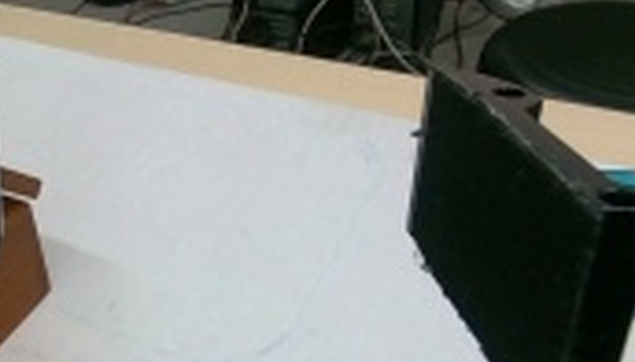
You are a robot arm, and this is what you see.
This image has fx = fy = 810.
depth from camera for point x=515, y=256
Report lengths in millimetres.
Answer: about 92 mm
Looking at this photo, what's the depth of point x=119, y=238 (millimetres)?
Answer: about 379 mm
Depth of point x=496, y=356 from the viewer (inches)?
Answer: about 3.8 in
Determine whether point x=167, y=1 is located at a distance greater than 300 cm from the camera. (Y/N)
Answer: N
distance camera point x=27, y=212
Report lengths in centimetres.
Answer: about 31.8 cm
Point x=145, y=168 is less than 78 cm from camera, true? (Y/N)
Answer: Y
